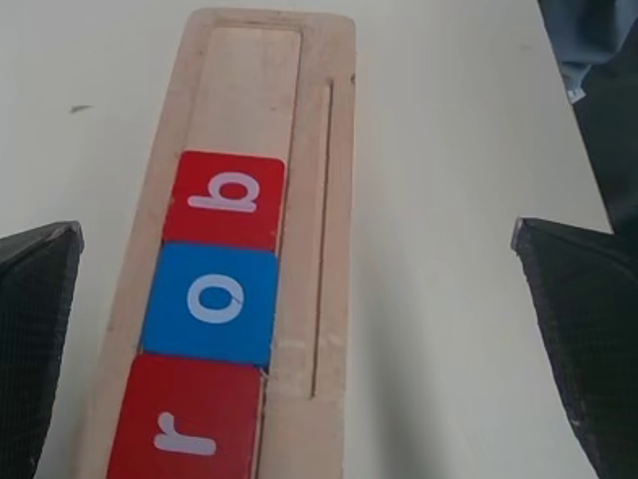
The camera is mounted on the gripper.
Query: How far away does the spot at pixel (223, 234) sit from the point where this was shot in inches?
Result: 5.9 in
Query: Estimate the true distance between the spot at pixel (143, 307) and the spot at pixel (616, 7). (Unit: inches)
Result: 42.8 in
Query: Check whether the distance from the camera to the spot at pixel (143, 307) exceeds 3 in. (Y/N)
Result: Y
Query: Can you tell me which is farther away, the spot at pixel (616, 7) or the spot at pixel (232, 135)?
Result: The spot at pixel (616, 7)
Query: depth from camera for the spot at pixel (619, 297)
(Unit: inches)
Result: 3.2 in
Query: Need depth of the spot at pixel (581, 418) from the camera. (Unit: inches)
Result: 3.6 in
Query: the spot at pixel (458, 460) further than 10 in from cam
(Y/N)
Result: N
